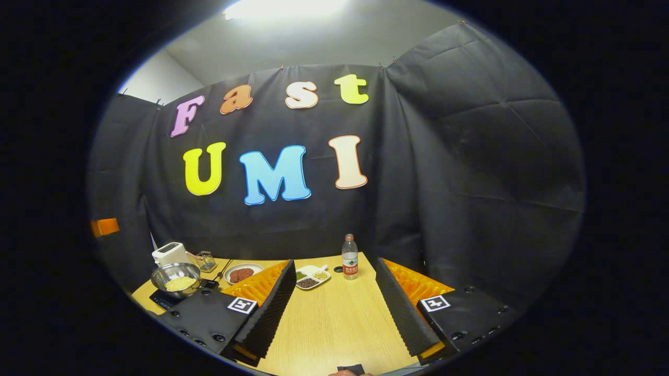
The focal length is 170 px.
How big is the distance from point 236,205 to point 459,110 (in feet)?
3.71

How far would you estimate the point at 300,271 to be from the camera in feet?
2.15

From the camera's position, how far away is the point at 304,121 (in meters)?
0.80

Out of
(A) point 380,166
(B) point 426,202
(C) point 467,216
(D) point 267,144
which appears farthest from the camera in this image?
(A) point 380,166

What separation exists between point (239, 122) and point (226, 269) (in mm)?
894

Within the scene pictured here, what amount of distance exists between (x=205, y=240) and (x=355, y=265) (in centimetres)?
88.7

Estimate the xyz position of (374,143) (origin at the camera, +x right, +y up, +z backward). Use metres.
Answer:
(0.208, 0.299, -0.854)

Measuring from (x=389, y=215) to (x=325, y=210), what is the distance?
340 millimetres

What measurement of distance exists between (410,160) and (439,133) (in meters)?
0.23

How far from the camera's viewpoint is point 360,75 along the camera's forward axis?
0.82 metres

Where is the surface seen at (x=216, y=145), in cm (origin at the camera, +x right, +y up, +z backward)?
(-65.5, 29.0, -71.4)

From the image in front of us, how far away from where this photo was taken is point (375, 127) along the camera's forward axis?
847 mm

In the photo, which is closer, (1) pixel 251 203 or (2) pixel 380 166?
(1) pixel 251 203

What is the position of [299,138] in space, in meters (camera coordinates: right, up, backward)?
(-0.184, 0.309, -0.802)

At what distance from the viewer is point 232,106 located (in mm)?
708

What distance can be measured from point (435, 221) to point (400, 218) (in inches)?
8.59

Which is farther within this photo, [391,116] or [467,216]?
[391,116]

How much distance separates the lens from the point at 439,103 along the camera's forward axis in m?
0.51

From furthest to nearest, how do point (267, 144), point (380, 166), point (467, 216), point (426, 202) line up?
point (380, 166), point (267, 144), point (426, 202), point (467, 216)

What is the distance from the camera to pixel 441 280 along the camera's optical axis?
544 mm

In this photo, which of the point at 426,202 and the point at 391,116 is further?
the point at 391,116

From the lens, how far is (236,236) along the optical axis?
0.78 m

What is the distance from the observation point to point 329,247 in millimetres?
856
